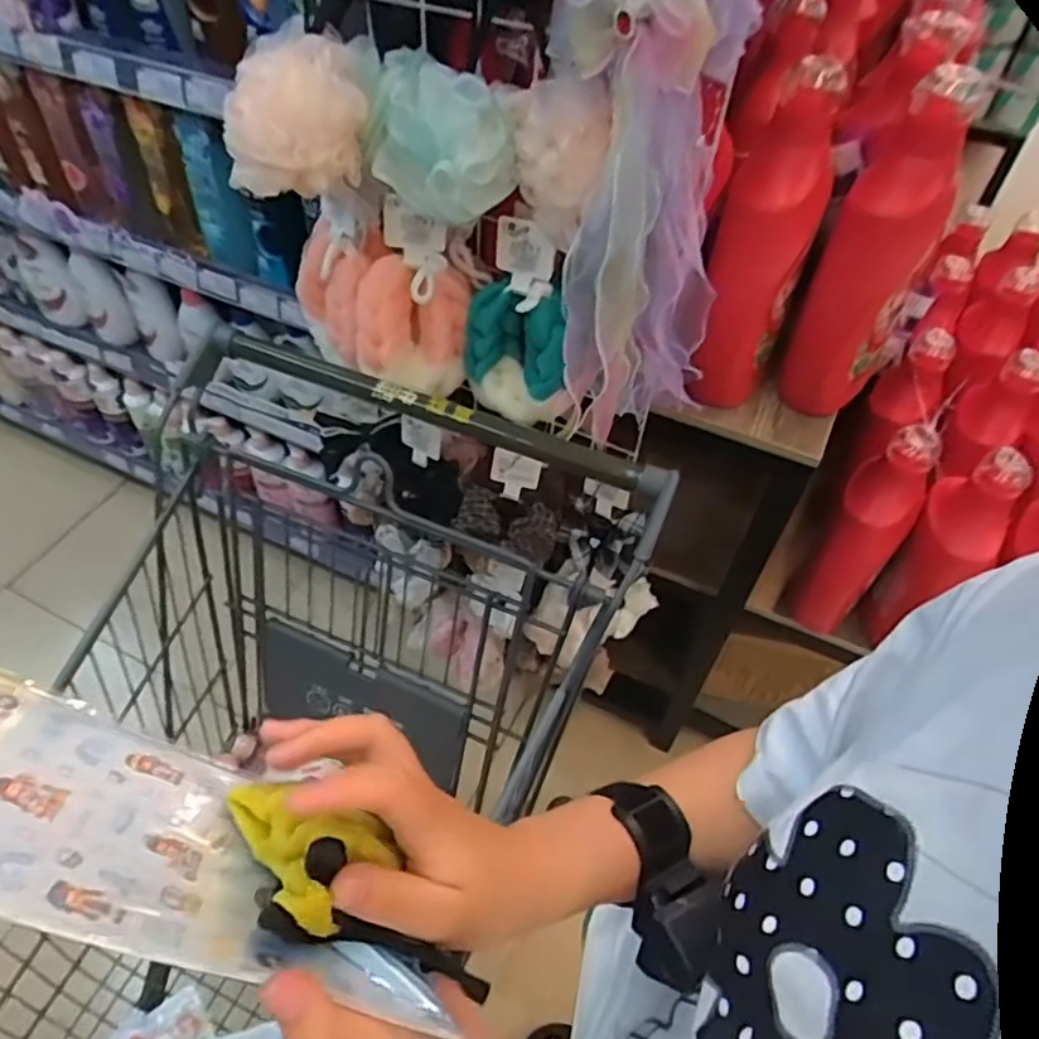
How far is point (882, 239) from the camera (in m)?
0.69
